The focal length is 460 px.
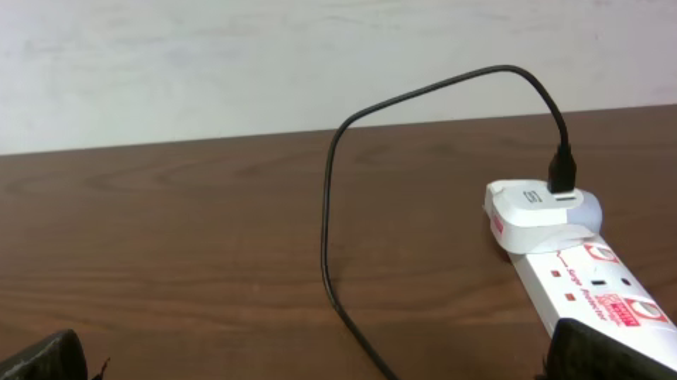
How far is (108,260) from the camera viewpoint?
1.314 ft

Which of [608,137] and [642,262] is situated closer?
[642,262]

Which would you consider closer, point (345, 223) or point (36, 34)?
point (345, 223)

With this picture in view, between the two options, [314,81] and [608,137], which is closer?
[608,137]

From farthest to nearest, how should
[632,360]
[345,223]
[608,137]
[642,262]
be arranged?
[608,137] > [345,223] > [642,262] > [632,360]

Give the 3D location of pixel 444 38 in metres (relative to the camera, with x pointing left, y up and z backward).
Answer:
(-0.127, 0.183, -0.569)

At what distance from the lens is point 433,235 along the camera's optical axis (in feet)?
1.28

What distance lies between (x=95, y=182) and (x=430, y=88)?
427 millimetres

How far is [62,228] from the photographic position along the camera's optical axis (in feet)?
1.50

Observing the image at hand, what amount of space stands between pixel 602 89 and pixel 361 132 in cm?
30.9

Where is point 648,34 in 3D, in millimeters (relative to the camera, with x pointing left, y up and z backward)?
(-365, 183, -569)

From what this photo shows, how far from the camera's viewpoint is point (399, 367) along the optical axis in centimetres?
28.2

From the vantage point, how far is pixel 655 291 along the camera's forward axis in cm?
32.2

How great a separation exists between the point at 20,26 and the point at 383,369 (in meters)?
0.60

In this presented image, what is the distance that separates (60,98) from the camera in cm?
60.2

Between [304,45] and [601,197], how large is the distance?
0.36 metres

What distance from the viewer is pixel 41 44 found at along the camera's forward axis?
567mm

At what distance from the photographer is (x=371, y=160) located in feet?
1.69

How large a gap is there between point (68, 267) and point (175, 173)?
0.18 metres

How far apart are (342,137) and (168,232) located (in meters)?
0.25

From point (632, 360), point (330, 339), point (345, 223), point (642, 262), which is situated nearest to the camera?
point (632, 360)

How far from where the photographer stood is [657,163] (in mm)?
465

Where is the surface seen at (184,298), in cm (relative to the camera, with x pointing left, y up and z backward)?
(12.1, -8.5, -34.9)
